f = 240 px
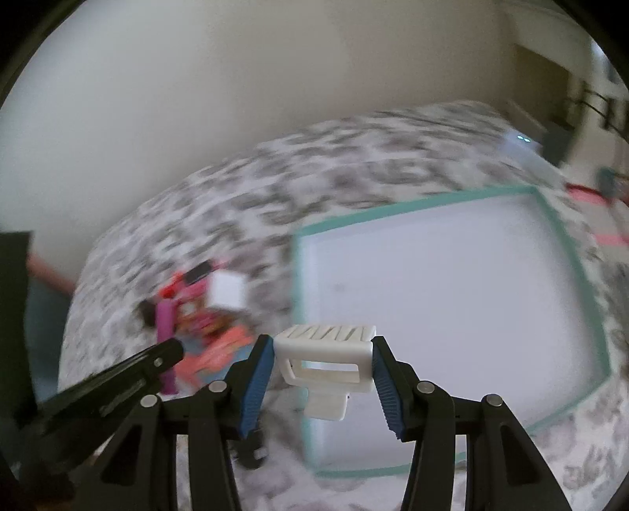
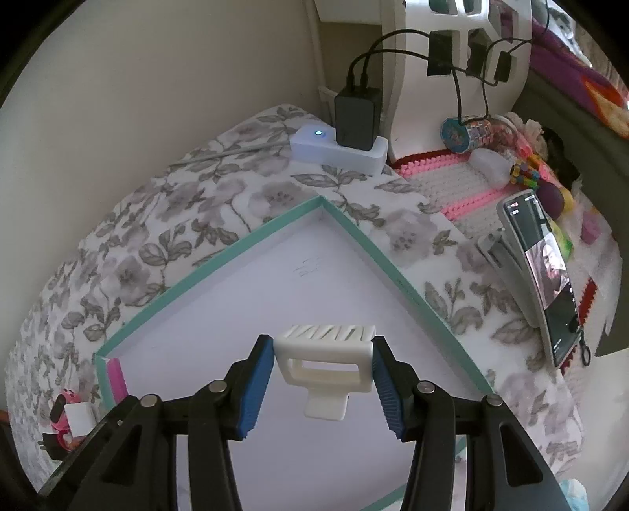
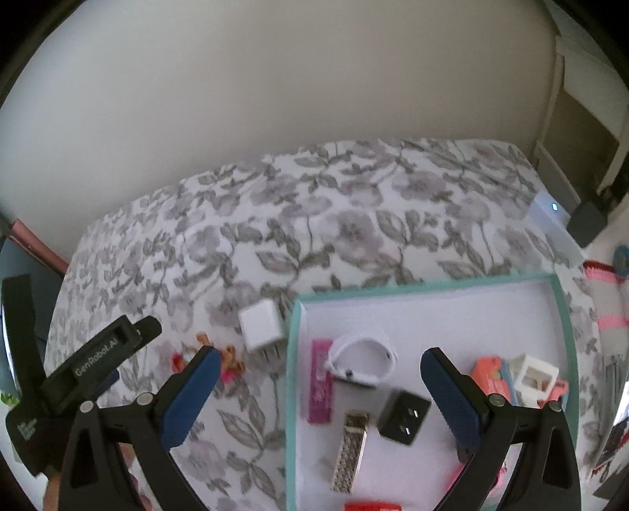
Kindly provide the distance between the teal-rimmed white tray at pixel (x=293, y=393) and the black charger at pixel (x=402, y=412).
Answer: 9.8 centimeters
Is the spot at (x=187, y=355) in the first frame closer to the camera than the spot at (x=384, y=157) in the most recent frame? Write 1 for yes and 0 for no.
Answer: 1
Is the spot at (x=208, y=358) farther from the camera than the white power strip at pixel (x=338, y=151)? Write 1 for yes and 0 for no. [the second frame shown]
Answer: 0
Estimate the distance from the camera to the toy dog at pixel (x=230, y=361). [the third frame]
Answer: 22.9 centimeters
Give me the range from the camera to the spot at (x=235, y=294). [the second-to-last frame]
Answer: 21.1 centimeters
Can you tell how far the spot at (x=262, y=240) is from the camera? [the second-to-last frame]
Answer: 21.4 centimeters
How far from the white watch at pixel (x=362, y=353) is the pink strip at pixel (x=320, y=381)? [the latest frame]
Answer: 4.7 centimeters
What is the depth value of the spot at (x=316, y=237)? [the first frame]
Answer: 26.1 centimeters
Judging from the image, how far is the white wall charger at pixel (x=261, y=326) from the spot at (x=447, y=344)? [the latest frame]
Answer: 18.4 centimeters
